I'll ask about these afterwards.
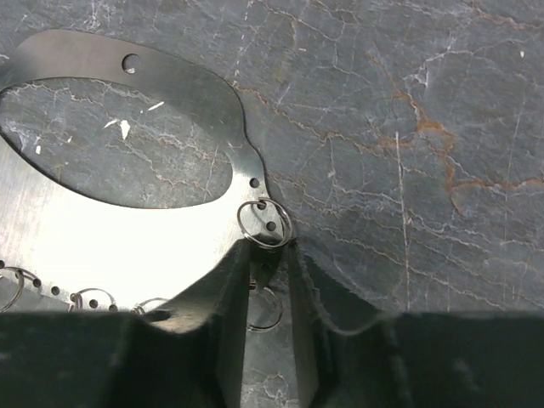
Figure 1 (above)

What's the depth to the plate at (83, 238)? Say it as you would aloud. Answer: one hundred sixty-four millimetres
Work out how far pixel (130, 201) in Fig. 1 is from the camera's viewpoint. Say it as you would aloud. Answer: one hundred sixty-two millimetres
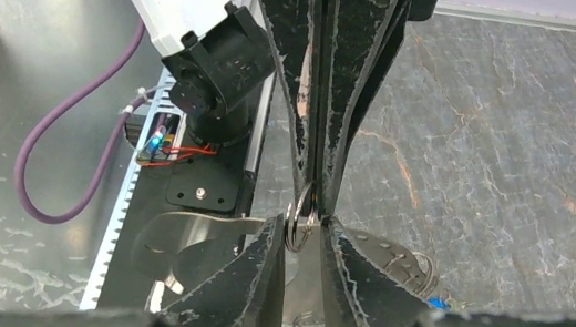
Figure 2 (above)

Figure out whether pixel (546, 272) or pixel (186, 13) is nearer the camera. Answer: pixel (186, 13)
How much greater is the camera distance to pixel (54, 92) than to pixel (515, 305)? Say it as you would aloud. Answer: one hundred seven millimetres
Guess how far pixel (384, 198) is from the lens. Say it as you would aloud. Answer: four hundred eighty-six millimetres
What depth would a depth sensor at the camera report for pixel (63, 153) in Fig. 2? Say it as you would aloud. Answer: five hundred one millimetres
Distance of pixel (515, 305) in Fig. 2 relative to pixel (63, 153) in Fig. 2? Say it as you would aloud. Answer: four hundred sixty-nine millimetres
